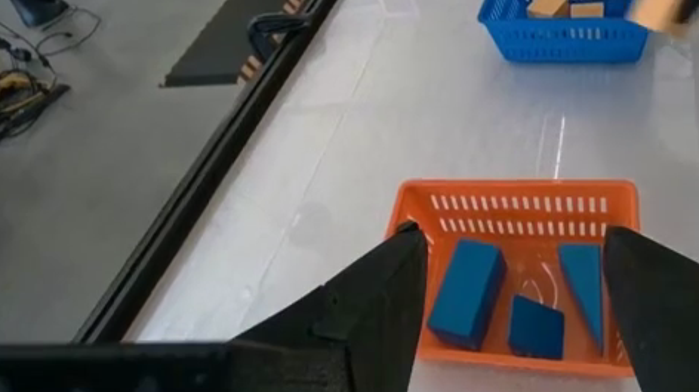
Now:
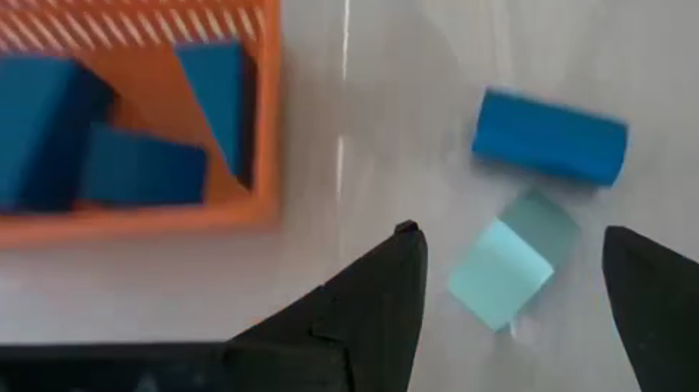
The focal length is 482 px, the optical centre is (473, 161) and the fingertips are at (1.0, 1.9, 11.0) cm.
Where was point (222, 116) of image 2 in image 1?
[591, 296]
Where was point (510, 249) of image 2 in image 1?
out of view
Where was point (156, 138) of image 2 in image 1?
[539, 303]
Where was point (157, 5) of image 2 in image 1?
[548, 217]
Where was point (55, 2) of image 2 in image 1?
[488, 210]
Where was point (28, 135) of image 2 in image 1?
[476, 295]
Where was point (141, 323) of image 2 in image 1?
out of view
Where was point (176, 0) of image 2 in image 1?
[559, 215]
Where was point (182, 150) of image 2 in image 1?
[553, 313]
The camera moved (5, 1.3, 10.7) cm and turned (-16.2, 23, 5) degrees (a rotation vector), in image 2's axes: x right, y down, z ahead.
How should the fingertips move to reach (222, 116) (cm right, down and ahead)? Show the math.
Match in image 1: (591, 296)
Lens distortion: small
Without the rotation = (591, 296) rotated by (16.2, -23, -5) degrees = (398, 152)
Shift in x = 398 − 222 = 176 px
Pixels from centre = 398 − 473 = -75 px
Depth = (focal length × move right − pixels from centre × move ahead) ÷ shift = (482 × 5 − (-75) × 10.7) ÷ 176 = (2410 − (-802.5)) ÷ 176 = 3212.5 ÷ 176 = 18.3 cm
Right of the camera = (x − centre x) × depth ÷ focal length = (222 − 473) × 18.3 ÷ 482 = -9.5 cm
Down from the camera = (y − centre y) × depth ÷ focal length = (116 − 161) × 18.3 ÷ 482 = -1.7 cm
Offset = (right, down, depth) − fingertips = (-9.5, -1.7, 18.3) − (1.0, 1.9, 11.0) = (-10.5, -3.6, 7.3) cm
Between the fingers? no
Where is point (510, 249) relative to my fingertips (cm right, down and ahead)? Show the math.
Match in image 1: out of view, so can't triangulate
Depth by eye ≈ 18.5 cm
Right of the camera = (x − centre x) × depth ÷ focal length = (510 − 473) × 18.5 ÷ 482 = 1.4 cm
Down from the camera = (y − centre y) × depth ÷ focal length = (249 − 161) × 18.5 ÷ 482 = 3.4 cm
Offset = (right, down, depth) − fingertips = (1.4, 3.4, 18.5) − (1.0, 1.9, 11.0) = (0.4, 1.5, 7.5) cm
Between the fingers? no
